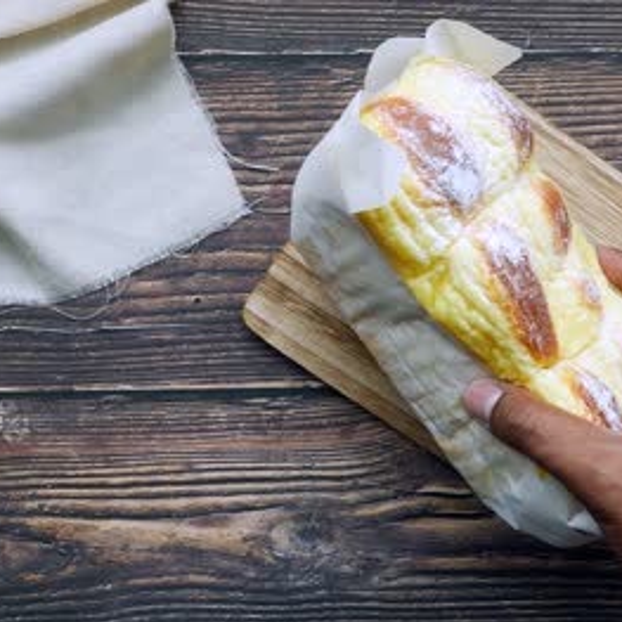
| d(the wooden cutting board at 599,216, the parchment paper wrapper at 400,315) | 0.133 meters |
